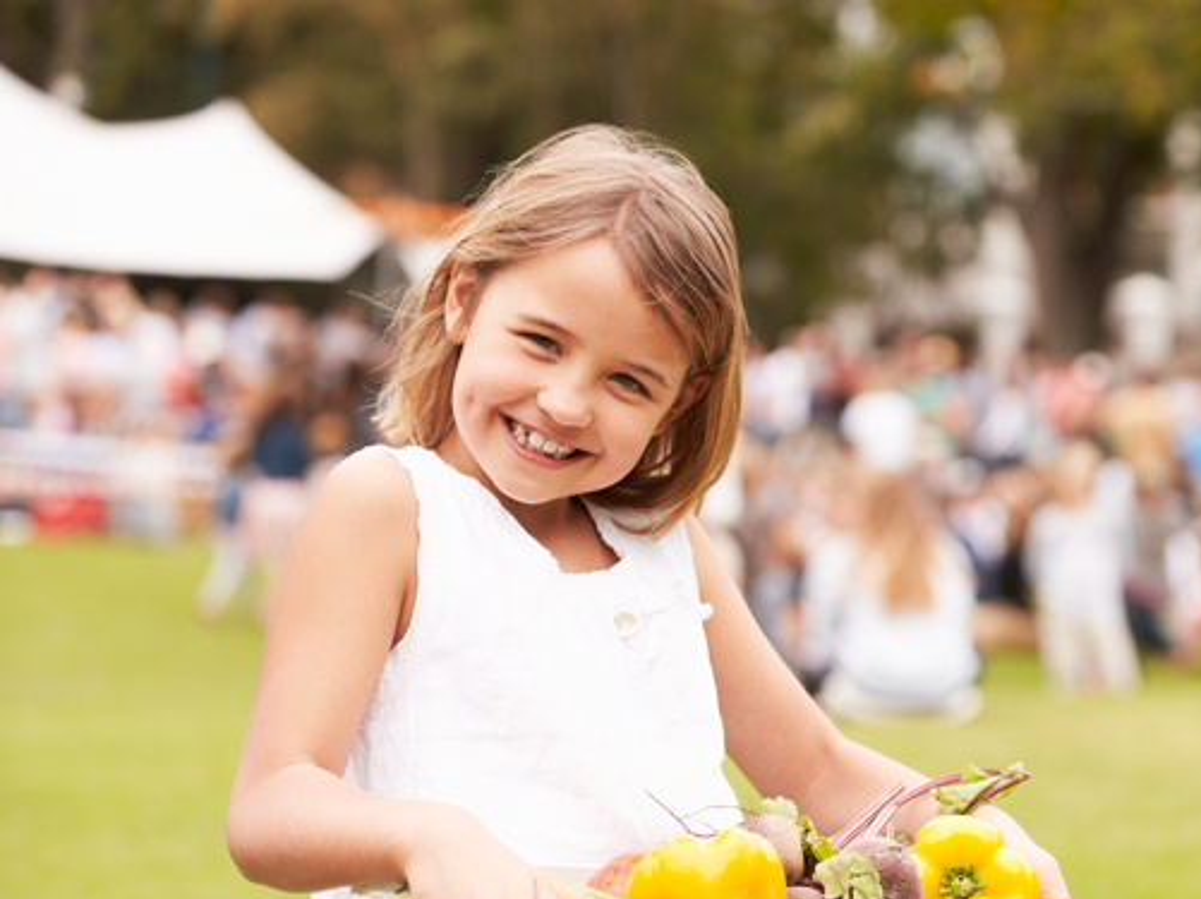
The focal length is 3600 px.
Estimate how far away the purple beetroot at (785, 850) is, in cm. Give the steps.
Edge pixels: (745, 818), (796, 884)
Physical span: about 4.2 cm
Span in the image = sqrt((796 - 745)^2 + (884 - 818)^2) = 83 px
Depth = focal length * physical span / span in the image = 3600 * 4.2 / 83 = 182.2 cm
